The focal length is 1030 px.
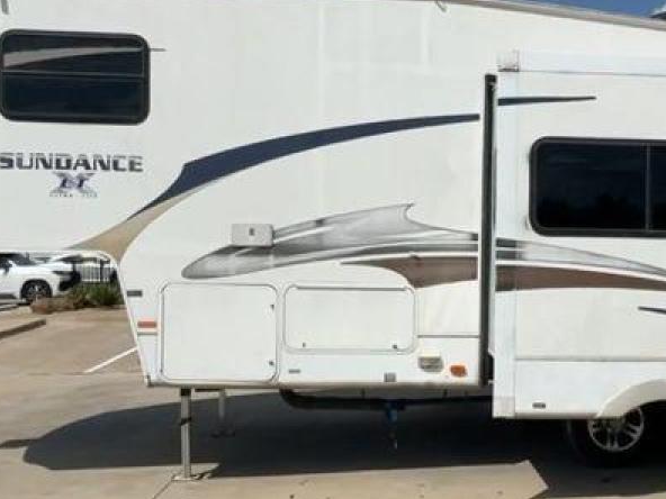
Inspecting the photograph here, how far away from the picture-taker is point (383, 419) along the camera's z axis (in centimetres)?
920

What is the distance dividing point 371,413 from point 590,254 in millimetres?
3907

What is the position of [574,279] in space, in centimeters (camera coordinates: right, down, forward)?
(150, 19, 621)

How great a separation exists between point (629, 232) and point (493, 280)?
0.90 metres

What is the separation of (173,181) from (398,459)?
264cm

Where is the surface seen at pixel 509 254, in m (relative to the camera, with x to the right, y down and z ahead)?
(1.10, 0.03, 6.23)

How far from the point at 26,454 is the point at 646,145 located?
5.38 metres

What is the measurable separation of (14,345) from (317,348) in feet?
36.8

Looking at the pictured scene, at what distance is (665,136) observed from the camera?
618 cm

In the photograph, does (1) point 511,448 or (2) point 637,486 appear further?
(1) point 511,448

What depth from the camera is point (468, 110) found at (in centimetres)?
665

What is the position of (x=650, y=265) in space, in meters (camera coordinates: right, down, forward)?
(1.98, 0.10, 6.18)

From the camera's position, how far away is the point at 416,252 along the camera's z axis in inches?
262

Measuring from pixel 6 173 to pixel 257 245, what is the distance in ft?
5.48

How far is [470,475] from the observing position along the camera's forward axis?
7033mm

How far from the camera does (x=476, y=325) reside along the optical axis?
6.62m

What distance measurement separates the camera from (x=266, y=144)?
6.77 meters

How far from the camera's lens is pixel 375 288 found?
6656 mm

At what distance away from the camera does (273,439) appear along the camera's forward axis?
28.2 ft

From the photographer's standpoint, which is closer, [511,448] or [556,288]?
[556,288]
